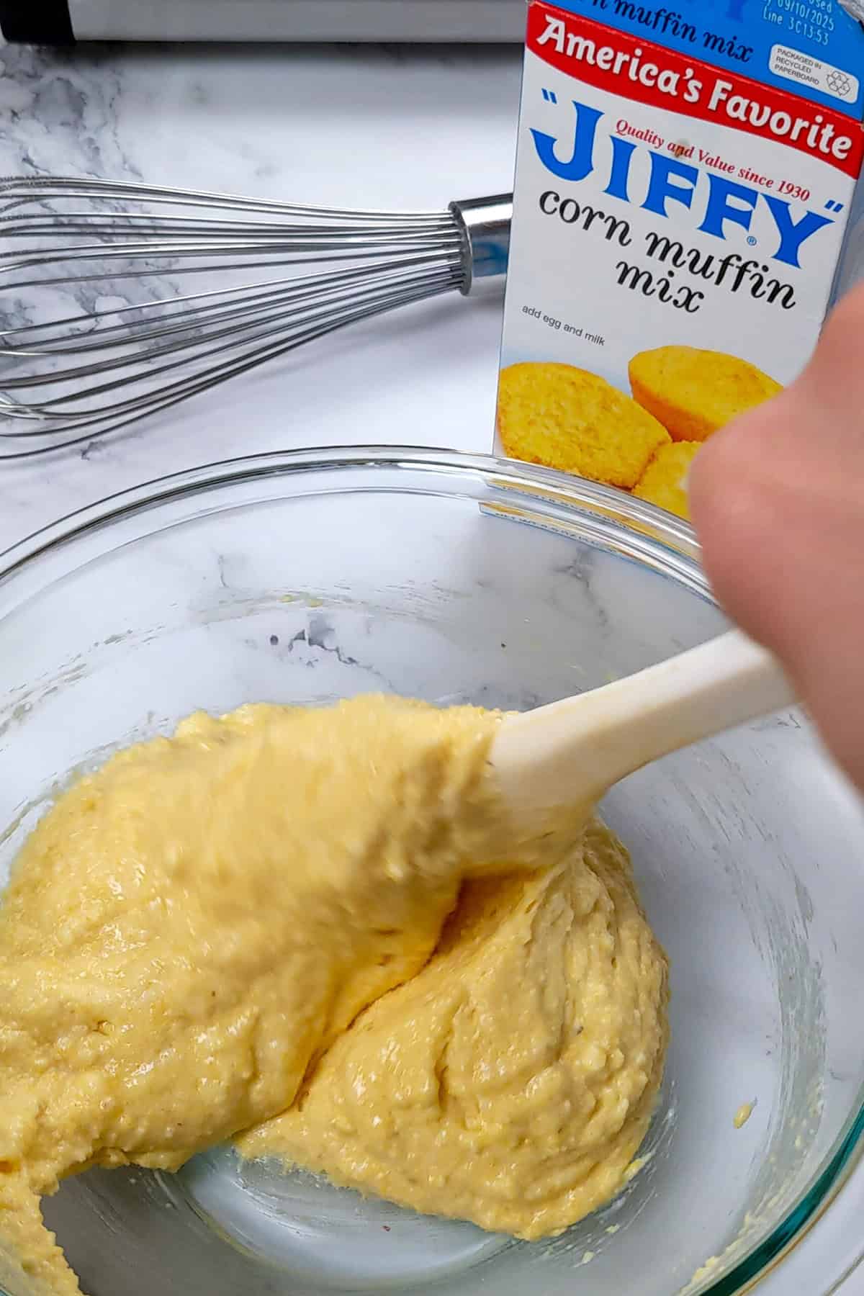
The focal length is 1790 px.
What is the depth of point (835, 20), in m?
0.325
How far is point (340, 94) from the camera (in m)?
0.534
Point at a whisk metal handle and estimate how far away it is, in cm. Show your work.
Pixel: (483, 236)
Edges: (466, 296), (489, 197)
Apparent size = √((489 − 466)² + (296 − 197)²) = 102 px
Physical size ≈ 2.6 cm
Depth = focal length × physical size / apparent size = 1790 × 2.6 / 102 = 45.6 cm
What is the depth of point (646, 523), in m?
0.394
